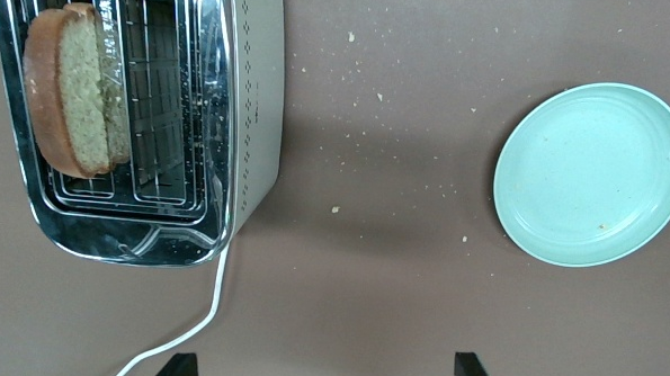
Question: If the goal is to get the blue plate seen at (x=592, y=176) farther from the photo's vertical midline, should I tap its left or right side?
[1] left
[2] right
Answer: [1] left

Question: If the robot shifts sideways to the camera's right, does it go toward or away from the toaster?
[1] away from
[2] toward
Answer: [1] away from

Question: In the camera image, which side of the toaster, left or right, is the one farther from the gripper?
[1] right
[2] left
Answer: [2] left

